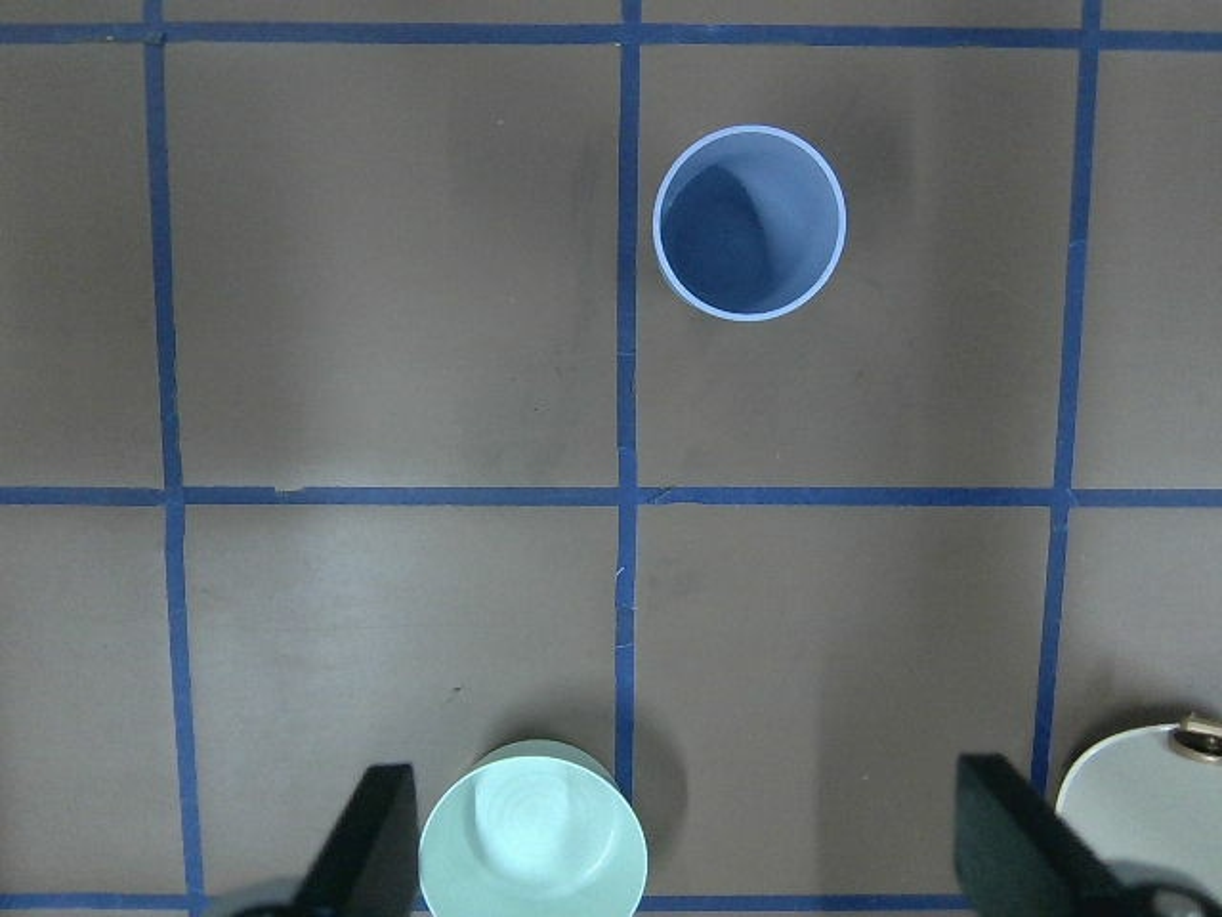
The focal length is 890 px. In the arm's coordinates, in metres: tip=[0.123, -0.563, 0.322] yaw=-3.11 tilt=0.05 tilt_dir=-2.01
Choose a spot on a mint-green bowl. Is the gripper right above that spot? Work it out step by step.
Mint-green bowl: pixel (533, 837)
Where the gripper would land: (629, 529)
Gap right in the image ~ -0.059 m
Gap up in the image ~ -0.176 m
Image right, in the arm's axes = (cos(yaw), sin(yaw)) = (cos(-3.11), sin(-3.11)) = (-1.000, -0.032)
Image up, in the arm's axes = (-sin(yaw), cos(yaw)) = (0.032, -1.000)
Move = gap right * image right + gap up * image up = -0.059 * (-1.000, -0.032) + (-0.176) * (0.032, -1.000) = (0.053, 0.178) m
Goal = tip + move = (0.123, -0.563) + (0.053, 0.178) = (0.176, -0.385) m
Length of the move = sqrt(0.053**2 + 0.178**2) = 0.186 m
Lined up (within 0.02 m)? 0.186 >= 0.02, so no
